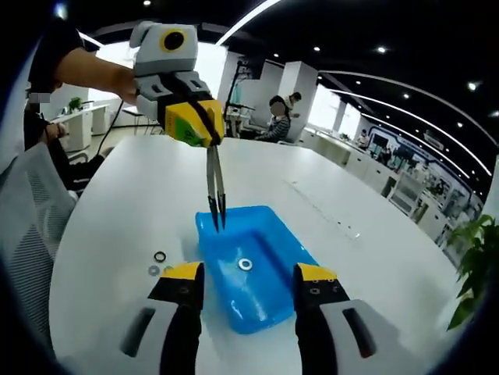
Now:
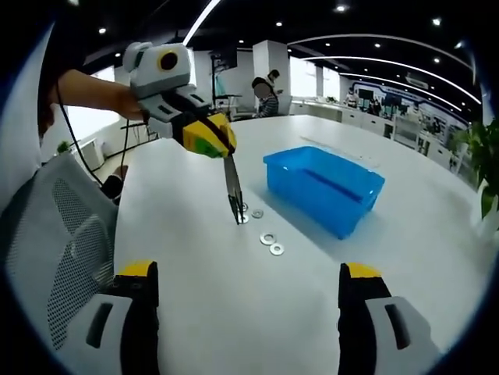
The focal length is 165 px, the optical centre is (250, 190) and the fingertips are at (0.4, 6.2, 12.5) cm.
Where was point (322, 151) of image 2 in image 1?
[278, 218]
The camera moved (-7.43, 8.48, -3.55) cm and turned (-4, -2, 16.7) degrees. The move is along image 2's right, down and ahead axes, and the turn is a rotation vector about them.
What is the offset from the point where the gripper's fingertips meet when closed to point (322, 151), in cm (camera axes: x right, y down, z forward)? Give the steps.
Match in image 1: (278, 218)
Lens distortion: too large to triangulate
Depth ~ 28.2 cm
Right of the camera ~ 13.5 cm
Down from the camera ~ -7.4 cm
Offset = (right, down, depth) - fingertips = (13.5, -7.4, 28.2) - (0.4, 6.2, 12.5) = (13.1, -13.6, 15.7) cm
Is that point where the fingertips would close? no
